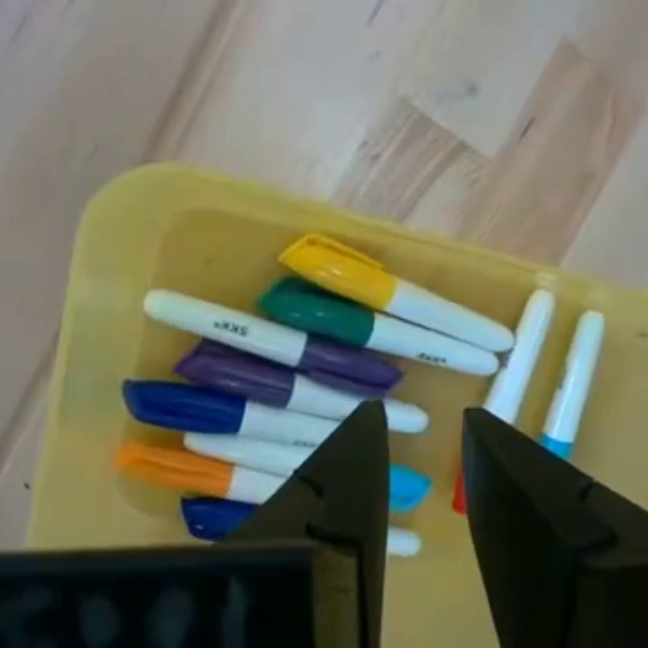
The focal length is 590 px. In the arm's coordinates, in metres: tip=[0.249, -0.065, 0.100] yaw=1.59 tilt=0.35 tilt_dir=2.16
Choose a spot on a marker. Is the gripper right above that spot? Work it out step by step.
Marker: at (332, 263)
Where the gripper would land: (335, 349)
Offset right in the picture: about -0.001 m
Offset up in the picture: about 0.027 m
Picture right, in the arm's axes = (cos(yaw), sin(yaw)) = (cos(1.59), sin(1.59)) = (-0.019, 1.000)
Picture up, in the arm's axes = (-sin(yaw), cos(yaw)) = (-1.000, -0.019)
Move = offset right * picture right + offset up * picture up = -0.001 * (-0.019, 1.000) + 0.027 * (-1.000, -0.019) = (-0.027, -0.002) m
Target = tip + move = (0.249, -0.065) + (-0.027, -0.002) = (0.222, -0.067) m
Distance to move = sqrt((-0.027)^2 + (-0.002)^2) = 0.027 m
Lined up (within 0.02 m)? 0.027 >= 0.02, so no
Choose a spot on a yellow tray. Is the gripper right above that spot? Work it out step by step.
Yellow tray: at (184, 231)
Where the gripper would land: (335, 349)
Offset right in the picture: about -0.044 m
Offset up in the picture: about 0.037 m
Picture right, in the arm's axes = (cos(yaw), sin(yaw)) = (cos(1.59), sin(1.59)) = (-0.019, 1.000)
Picture up, in the arm's axes = (-sin(yaw), cos(yaw)) = (-1.000, -0.019)
Move = offset right * picture right + offset up * picture up = -0.044 * (-0.019, 1.000) + 0.037 * (-1.000, -0.019) = (-0.036, -0.045) m
Target = tip + move = (0.249, -0.065) + (-0.036, -0.045) = (0.213, -0.110) m
Distance to move = sqrt((-0.036)^2 + (-0.045)^2) = 0.058 m
Lined up (within 0.02 m)? 0.058 >= 0.02, so no
